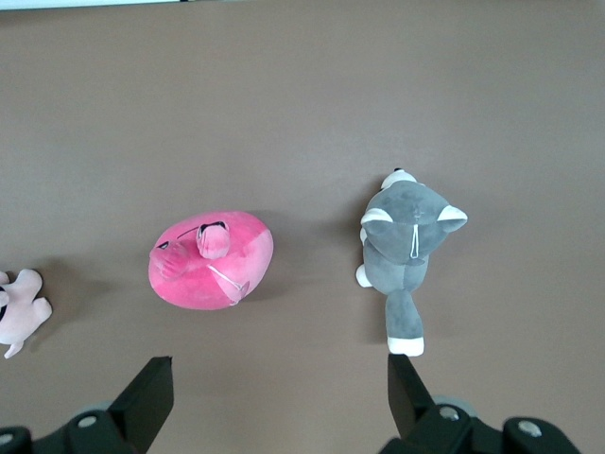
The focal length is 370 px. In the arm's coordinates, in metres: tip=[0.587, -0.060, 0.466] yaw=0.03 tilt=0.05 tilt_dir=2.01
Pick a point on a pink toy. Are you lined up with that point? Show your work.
Pink toy: pixel (211, 259)
Going straight down, the gripper lands at: (301, 243)
Offset right in the picture ≈ -0.115 m
Offset up in the picture ≈ -0.002 m
Picture right, in the arm's axes = (cos(yaw), sin(yaw)) = (cos(0.03), sin(0.03)) = (1.000, 0.030)
Picture up, in the arm's axes = (-sin(yaw), cos(yaw)) = (-0.030, 1.000)
Move = offset right × picture right + offset up × picture up = -0.115 × (1.000, 0.030) + (-0.002) × (-0.030, 1.000) = (-0.115, -0.005) m
Goal = tip + move = (0.587, -0.060) + (-0.115, -0.005) = (0.472, -0.065) m
Distance to move = √((-0.115)² + (-0.005)²) = 0.115 m
Lined up (within 0.02 m)? 0.115 ≥ 0.02, so no
